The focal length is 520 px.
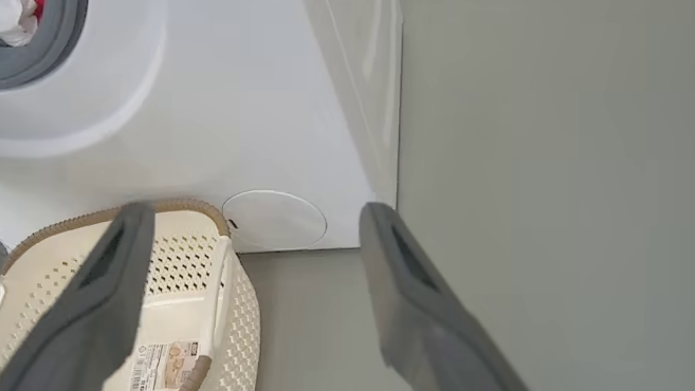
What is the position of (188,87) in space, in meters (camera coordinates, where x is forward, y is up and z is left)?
(0.400, 0.087, 0.128)

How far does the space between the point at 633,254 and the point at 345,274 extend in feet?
0.869

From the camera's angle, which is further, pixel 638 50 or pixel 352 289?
pixel 638 50

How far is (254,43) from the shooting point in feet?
1.200

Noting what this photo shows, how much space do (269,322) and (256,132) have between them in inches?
9.09

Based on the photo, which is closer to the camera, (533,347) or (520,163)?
(533,347)

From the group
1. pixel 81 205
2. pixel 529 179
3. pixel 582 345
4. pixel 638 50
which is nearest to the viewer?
pixel 582 345

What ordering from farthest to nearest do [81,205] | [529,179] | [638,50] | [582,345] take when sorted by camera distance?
[638,50], [529,179], [81,205], [582,345]

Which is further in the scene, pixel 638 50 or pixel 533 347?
pixel 638 50

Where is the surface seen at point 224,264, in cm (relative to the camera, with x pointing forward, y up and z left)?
(44.0, -6.0, 10.6)

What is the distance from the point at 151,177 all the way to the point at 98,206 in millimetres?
104

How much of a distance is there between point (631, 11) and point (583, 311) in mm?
436

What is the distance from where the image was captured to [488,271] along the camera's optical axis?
54.8cm

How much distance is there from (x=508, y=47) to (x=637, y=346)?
0.425 m

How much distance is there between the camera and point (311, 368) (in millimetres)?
524

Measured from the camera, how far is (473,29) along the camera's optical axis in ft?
2.607

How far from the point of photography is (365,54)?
20.64 inches

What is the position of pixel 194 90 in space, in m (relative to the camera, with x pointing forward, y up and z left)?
(0.402, 0.085, 0.124)

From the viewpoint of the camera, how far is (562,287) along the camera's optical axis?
52.1 centimetres

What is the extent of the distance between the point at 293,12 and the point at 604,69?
47.2 cm

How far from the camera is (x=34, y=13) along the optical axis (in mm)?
456

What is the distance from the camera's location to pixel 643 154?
59.1cm

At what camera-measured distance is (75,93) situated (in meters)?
0.438
